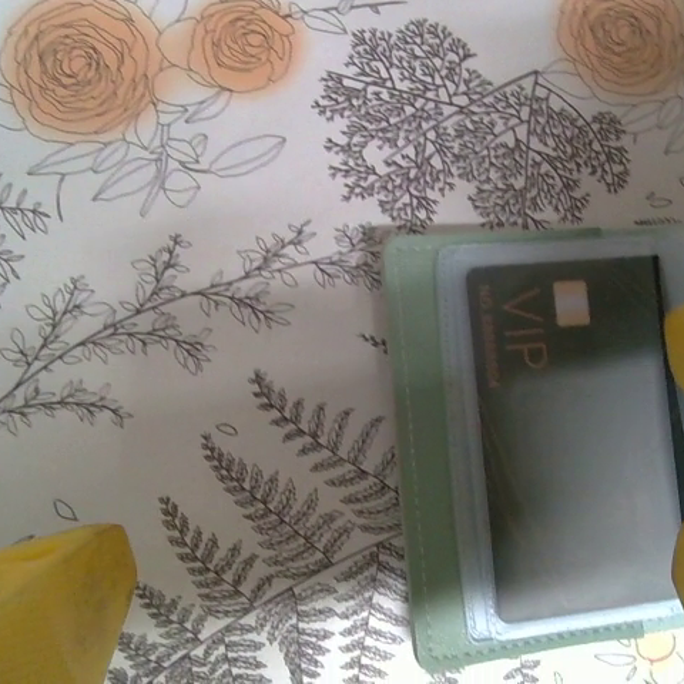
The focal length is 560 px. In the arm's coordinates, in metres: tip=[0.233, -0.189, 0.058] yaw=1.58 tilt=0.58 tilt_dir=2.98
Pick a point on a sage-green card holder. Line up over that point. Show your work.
Sage-green card holder: at (549, 431)
Going straight down, the gripper lands at: (386, 501)
Gap right in the picture ~ 0.039 m
Gap up in the picture ~ 0.017 m
Picture right, in the arm's axes = (cos(yaw), sin(yaw)) = (cos(1.58), sin(1.58)) = (-0.009, 1.000)
Picture up, in the arm's axes = (-sin(yaw), cos(yaw)) = (-1.000, -0.009)
Move = gap right * picture right + gap up * picture up = 0.039 * (-0.009, 1.000) + 0.017 * (-1.000, -0.009) = (-0.017, 0.039) m
New position = tip + move = (0.233, -0.189) + (-0.017, 0.039) = (0.216, -0.150) m
Length of the move = sqrt((-0.017)**2 + 0.039**2) = 0.043 m
Lined up before moving (within 0.02 m)? 0.043 >= 0.02, so no
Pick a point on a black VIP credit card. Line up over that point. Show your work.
Black VIP credit card: at (580, 426)
Going straight down, the gripper lands at: (386, 501)
Gap right in the picture ~ 0.047 m
Gap up in the picture ~ 0.018 m
Picture right, in the arm's axes = (cos(yaw), sin(yaw)) = (cos(1.58), sin(1.58)) = (-0.009, 1.000)
Picture up, in the arm's axes = (-sin(yaw), cos(yaw)) = (-1.000, -0.009)
Move = gap right * picture right + gap up * picture up = 0.047 * (-0.009, 1.000) + 0.018 * (-1.000, -0.009) = (-0.018, 0.047) m
New position = tip + move = (0.233, -0.189) + (-0.018, 0.047) = (0.215, -0.142) m
Length of the move = sqrt((-0.018)**2 + 0.047**2) = 0.050 m
Lined up before moving (within 0.02 m)? 0.050 >= 0.02, so no
